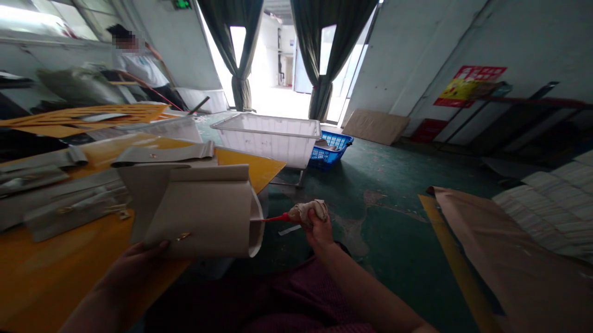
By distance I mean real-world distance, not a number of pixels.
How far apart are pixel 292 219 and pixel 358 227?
93.5 cm

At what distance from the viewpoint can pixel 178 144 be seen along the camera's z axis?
80.1 centimetres

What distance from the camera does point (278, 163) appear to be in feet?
2.355

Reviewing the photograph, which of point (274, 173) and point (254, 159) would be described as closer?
point (274, 173)

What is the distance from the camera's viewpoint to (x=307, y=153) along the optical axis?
104.6 cm

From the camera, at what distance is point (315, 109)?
337.8cm

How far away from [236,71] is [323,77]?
6.589ft

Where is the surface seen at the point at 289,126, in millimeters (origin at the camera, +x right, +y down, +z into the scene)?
(-90, -513, 1350)

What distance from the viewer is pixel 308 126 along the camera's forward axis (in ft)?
4.417

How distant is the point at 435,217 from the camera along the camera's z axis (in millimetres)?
1320

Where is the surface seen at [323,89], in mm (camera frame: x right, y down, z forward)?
(491, -2151, 3040)

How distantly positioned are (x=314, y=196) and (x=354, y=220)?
41.3 cm

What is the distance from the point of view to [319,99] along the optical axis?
10.433 feet

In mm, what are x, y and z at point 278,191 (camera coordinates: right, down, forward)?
(-193, 285, 1377)

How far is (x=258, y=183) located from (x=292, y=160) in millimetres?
566

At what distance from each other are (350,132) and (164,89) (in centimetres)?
373.4

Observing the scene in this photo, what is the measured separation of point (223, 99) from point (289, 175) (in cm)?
429.3

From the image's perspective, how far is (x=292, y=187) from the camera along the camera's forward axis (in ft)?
4.772

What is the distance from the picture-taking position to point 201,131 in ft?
8.816
